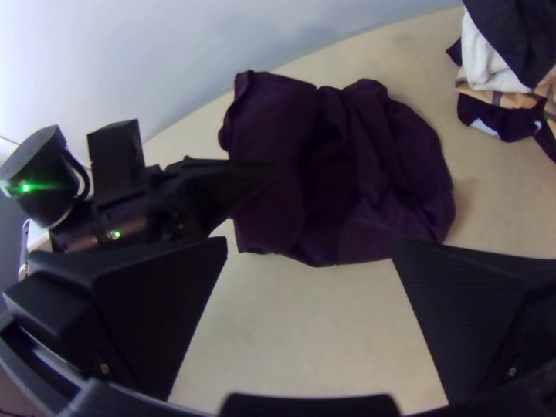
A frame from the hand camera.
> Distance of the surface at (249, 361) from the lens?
37.9 centimetres.
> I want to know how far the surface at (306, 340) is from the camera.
That's 32.8 centimetres.
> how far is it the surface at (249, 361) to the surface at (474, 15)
Roughly 51.2 centimetres.
